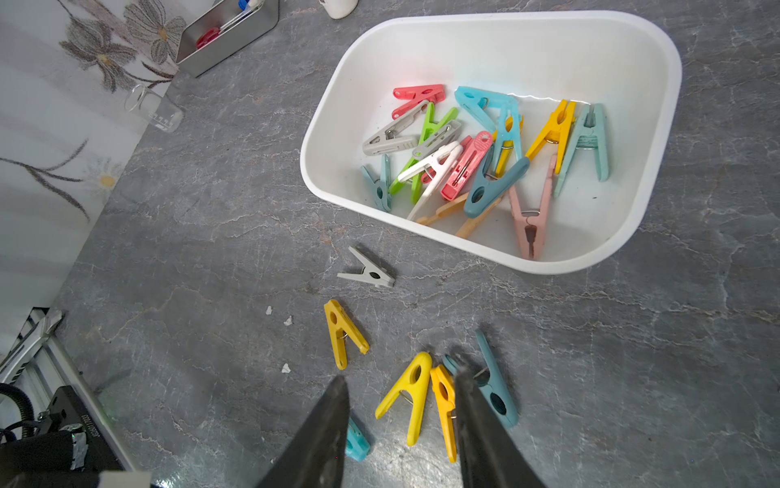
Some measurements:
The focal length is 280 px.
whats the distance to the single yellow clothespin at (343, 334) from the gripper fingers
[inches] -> ~6.5 in
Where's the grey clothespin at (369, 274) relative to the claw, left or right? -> left
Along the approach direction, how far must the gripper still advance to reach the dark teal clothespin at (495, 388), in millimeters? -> ~61 mm
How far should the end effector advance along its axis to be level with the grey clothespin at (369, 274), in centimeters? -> ~14.4 cm
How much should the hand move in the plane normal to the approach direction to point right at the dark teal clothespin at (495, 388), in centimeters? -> right by 6.6 cm / down by 7.9 cm
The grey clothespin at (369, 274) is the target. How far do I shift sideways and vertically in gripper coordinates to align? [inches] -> left by 1.0 in / down by 2.0 in
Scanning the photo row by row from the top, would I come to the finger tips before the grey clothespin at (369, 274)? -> no
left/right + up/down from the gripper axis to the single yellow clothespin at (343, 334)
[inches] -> left by 1.9 in / down by 3.9 in
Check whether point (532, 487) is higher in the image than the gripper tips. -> no
